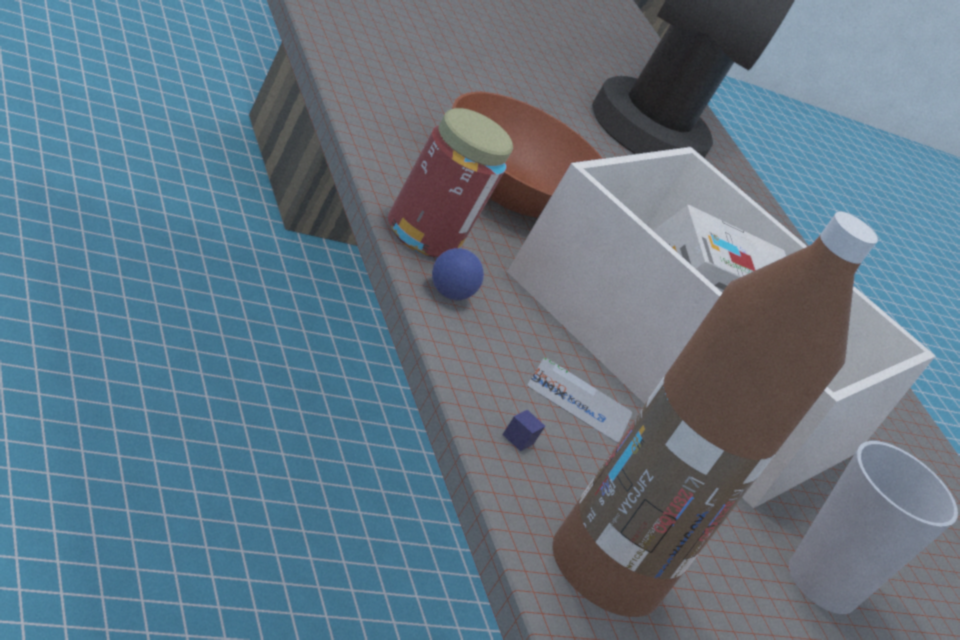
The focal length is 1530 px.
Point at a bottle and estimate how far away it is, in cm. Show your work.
Location: (713, 423)
Edge pixels: (582, 595), (862, 222)
Apparent span = sqrt((862 - 582)^2 + (595 - 222)^2) = 466 px
Physical span: about 31.7 cm
Depth = focal length * physical span / apparent span = 1530 * 31.7 / 466 = 104.1 cm
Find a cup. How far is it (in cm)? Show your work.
Location: (870, 527)
Edge pixels: (801, 589), (925, 465)
Apparent span = sqrt((925 - 801)^2 + (589 - 465)^2) = 175 px
Physical span: about 13.5 cm
Depth = focal length * physical span / apparent span = 1530 * 13.5 / 175 = 118.0 cm
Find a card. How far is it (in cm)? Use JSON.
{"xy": [580, 399], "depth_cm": 123.6}
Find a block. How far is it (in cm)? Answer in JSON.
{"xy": [523, 430], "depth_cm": 113.5}
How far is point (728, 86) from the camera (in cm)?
421.4
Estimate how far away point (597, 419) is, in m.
1.224
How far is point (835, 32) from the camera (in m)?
4.282
